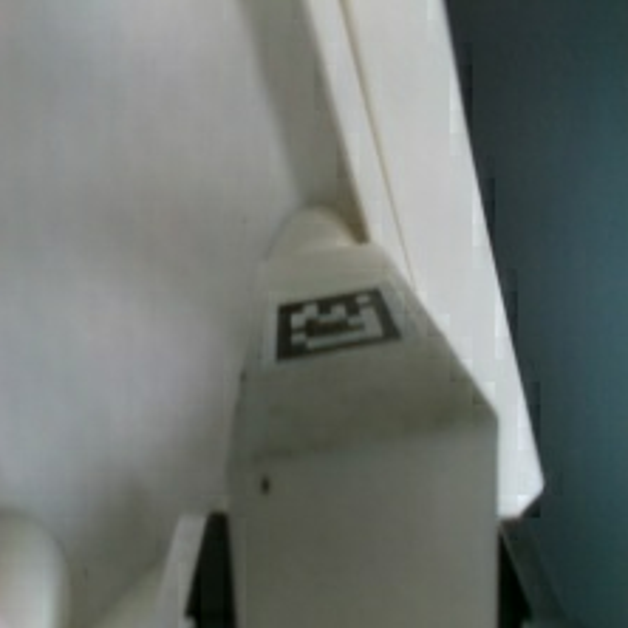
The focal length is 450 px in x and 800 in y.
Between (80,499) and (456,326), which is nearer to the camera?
(456,326)

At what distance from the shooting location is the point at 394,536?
0.204ft

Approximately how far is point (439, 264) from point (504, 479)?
44 mm

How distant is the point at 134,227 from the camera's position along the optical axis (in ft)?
0.45

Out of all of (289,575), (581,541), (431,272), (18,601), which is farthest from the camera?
(581,541)

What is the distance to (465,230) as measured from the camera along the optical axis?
4.69 inches

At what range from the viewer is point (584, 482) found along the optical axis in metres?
0.17

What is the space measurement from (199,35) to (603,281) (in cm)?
14.4

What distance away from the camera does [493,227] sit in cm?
15.0

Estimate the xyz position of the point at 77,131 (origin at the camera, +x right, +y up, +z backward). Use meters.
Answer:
(-0.069, 0.030, -0.132)

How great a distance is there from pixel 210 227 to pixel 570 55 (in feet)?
0.39

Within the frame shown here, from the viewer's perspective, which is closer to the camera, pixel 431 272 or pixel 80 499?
pixel 431 272

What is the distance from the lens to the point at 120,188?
135 mm

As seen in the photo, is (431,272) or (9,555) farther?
(9,555)

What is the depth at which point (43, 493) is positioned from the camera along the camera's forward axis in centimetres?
15.1

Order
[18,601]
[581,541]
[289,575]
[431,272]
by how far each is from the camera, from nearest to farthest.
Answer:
[289,575] → [431,272] → [18,601] → [581,541]

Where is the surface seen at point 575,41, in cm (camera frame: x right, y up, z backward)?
(8.3, 4.9, -14.1)

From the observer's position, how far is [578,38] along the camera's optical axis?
0.464 feet

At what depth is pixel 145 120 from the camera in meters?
0.13

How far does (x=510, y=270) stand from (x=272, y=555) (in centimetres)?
12.1

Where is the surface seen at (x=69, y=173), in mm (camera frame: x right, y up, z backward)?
(-72, 23, -134)
